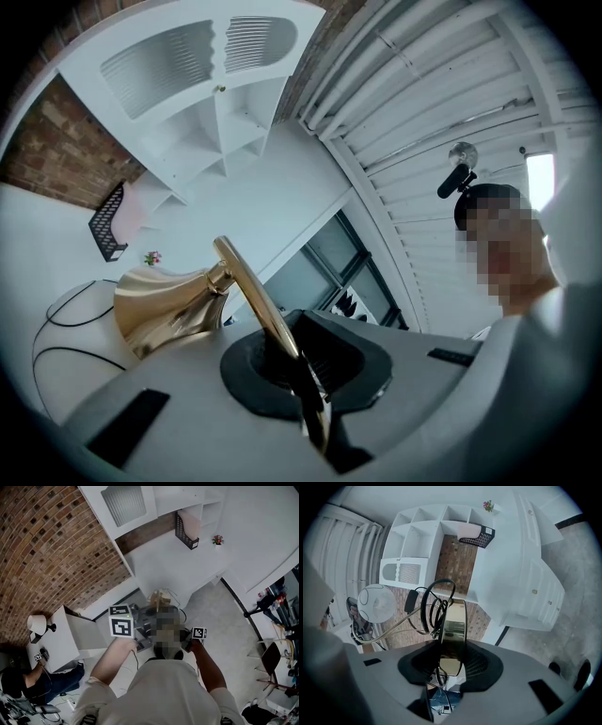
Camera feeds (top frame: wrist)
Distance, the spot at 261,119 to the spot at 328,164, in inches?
39.3 in

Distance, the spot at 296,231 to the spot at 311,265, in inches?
22.8 in

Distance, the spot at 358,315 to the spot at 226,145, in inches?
103.9 in

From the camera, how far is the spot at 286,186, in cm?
126.2 cm

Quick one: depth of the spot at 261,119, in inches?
26.8 in

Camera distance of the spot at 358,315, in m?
2.073 m

